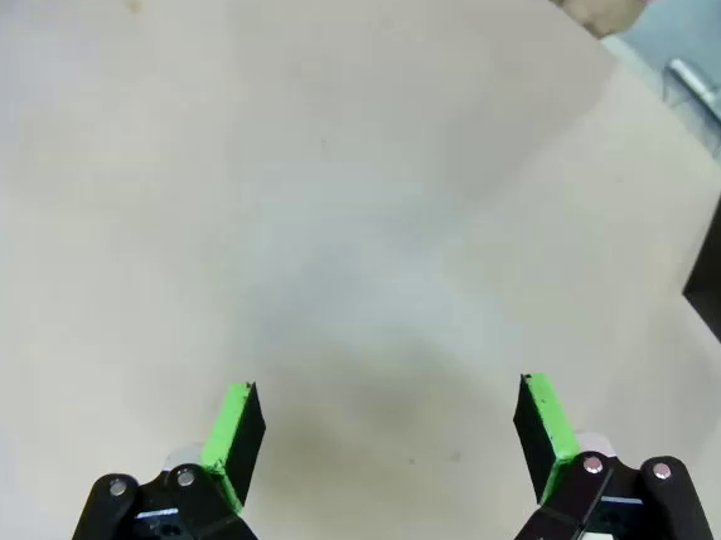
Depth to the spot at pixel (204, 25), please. 25.6 centimeters
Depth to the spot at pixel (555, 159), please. 27.3 centimeters
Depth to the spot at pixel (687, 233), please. 28.2 centimeters
